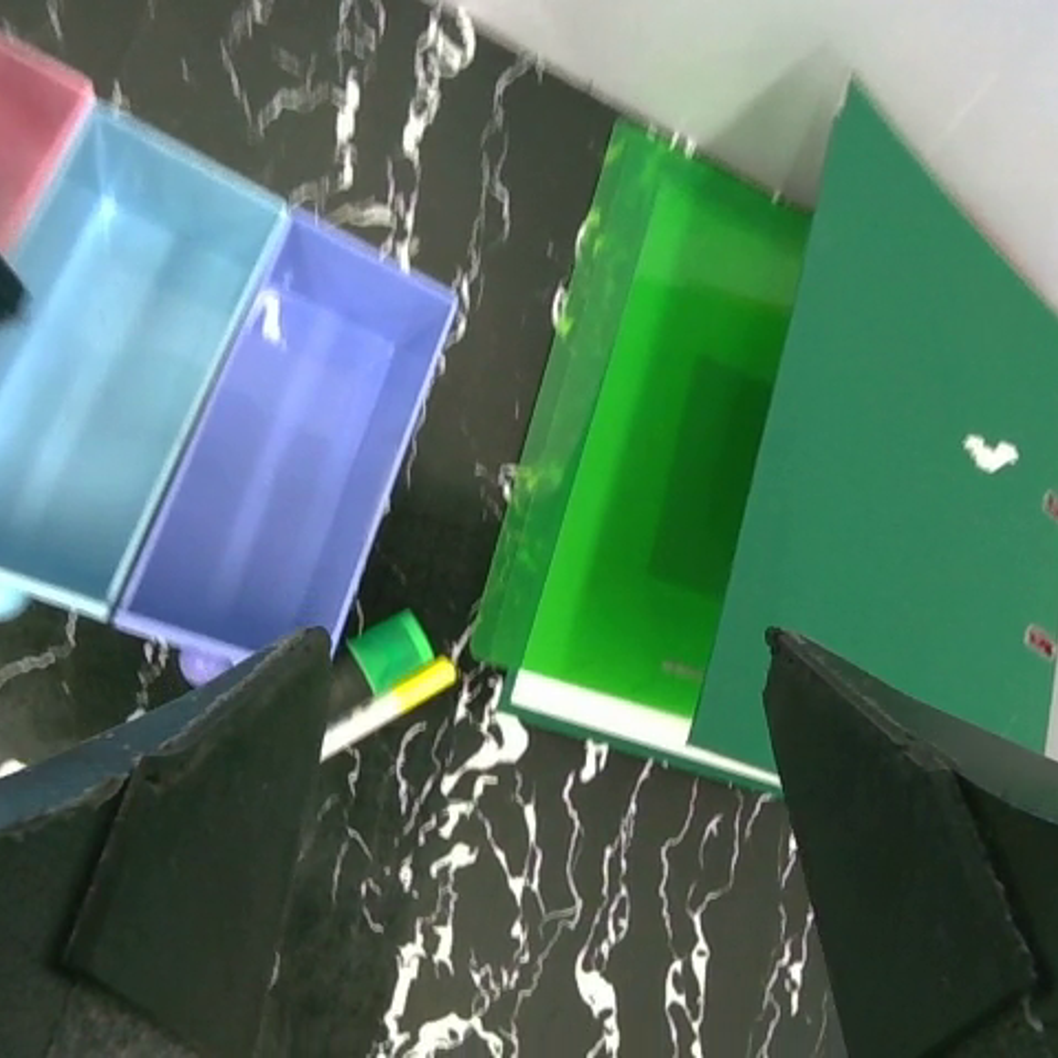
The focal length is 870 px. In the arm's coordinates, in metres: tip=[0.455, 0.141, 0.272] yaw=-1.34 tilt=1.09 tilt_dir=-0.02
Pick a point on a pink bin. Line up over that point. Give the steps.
Pink bin: at (9, 109)
Going straight down, the gripper lands at: (296, 669)
Error right in the picture: about -0.123 m
Error up in the picture: about 0.212 m
Picture right, in the arm's axes = (cos(yaw), sin(yaw)) = (cos(-1.34), sin(-1.34)) = (0.229, -0.973)
Picture up, in the arm's axes = (-sin(yaw), cos(yaw)) = (0.973, 0.229)
Move = error right * picture right + error up * picture up = -0.123 * (0.229, -0.973) + 0.212 * (0.973, 0.229) = (0.178, 0.168) m
Target = tip + move = (0.455, 0.141) + (0.178, 0.168) = (0.633, 0.309) m
Length of the move = sqrt(0.178^2 + 0.168^2) = 0.245 m
Lined up before moving (within 0.02 m)? 0.245 >= 0.02, so no
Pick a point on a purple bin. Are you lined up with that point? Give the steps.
Purple bin: at (261, 538)
Going straight down, the gripper lands at: (296, 669)
Error right in the picture: about -0.019 m
Error up in the picture: about 0.057 m
Picture right, in the arm's axes = (cos(yaw), sin(yaw)) = (cos(-1.34), sin(-1.34)) = (0.229, -0.973)
Picture up, in the arm's axes = (-sin(yaw), cos(yaw)) = (0.973, 0.229)
Move = error right * picture right + error up * picture up = -0.019 * (0.229, -0.973) + 0.057 * (0.973, 0.229) = (0.051, 0.032) m
Target = tip + move = (0.455, 0.141) + (0.051, 0.032) = (0.506, 0.173) m
Length of the move = sqrt(0.051^2 + 0.032^2) = 0.060 m
Lined up (within 0.02 m)? 0.060 >= 0.02, so no
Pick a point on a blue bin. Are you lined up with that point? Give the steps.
Blue bin: at (36, 468)
Going straight down, the gripper lands at: (296, 669)
Error right in the picture: about -0.107 m
Error up in the picture: about 0.080 m
Picture right, in the arm's axes = (cos(yaw), sin(yaw)) = (cos(-1.34), sin(-1.34)) = (0.229, -0.973)
Picture up, in the arm's axes = (-sin(yaw), cos(yaw)) = (0.973, 0.229)
Move = error right * picture right + error up * picture up = -0.107 * (0.229, -0.973) + 0.080 * (0.973, 0.229) = (0.053, 0.122) m
Target = tip + move = (0.455, 0.141) + (0.053, 0.122) = (0.508, 0.263) m
Length of the move = sqrt(0.053^2 + 0.122^2) = 0.133 m
Lined up (within 0.02 m)? 0.133 >= 0.02, so no
